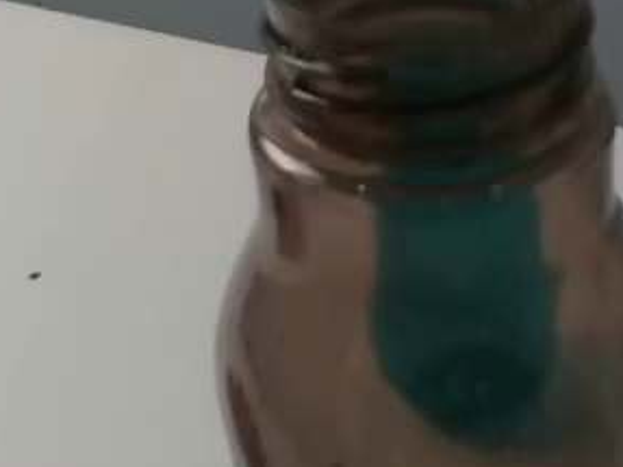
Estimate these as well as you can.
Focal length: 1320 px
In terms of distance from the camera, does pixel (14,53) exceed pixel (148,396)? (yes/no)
Yes.
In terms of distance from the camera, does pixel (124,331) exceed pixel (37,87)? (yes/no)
No.
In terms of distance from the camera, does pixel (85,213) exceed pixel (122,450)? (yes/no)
Yes.
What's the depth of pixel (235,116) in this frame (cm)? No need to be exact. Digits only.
54
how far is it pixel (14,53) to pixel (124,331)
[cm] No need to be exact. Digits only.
19
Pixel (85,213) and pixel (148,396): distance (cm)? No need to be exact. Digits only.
10
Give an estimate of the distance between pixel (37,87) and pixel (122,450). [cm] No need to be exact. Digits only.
21
